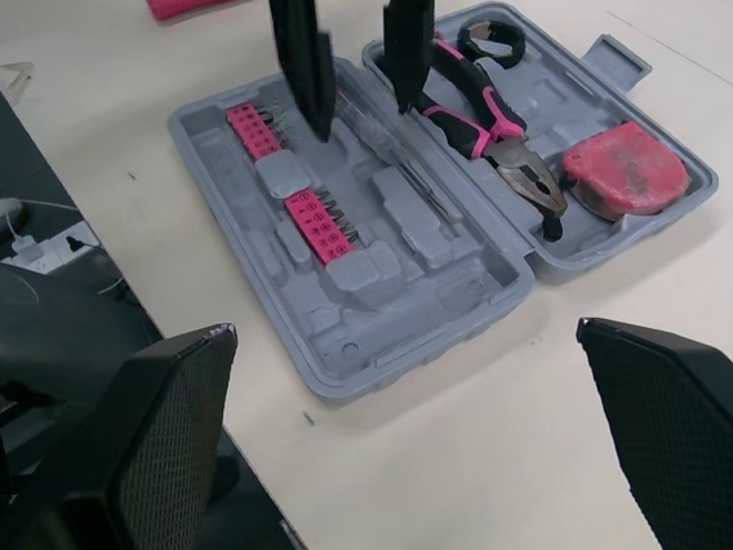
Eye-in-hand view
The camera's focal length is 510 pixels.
(1) Guess how far the pliers near 485,114 is from the lens. [cm] Reply in plain English.
Solution: The pliers near 485,114 sits 30.9 centimeters from the camera.
(2) Is the surface at 460,18 at a shallower depth than the red tape measure near 621,168?
Solution: No.
(3) Please report the distance between the lens and the surface at 500,212. [cm] Reply in plain English.
Solution: The camera sees the surface at 500,212 at a depth of 27.0 centimeters.
(4) I want to know how far the surface at 696,270 is from the camera. [cm] Reply in plain English.
Solution: Along the camera's viewing axis, the surface at 696,270 is 27.7 centimeters out.
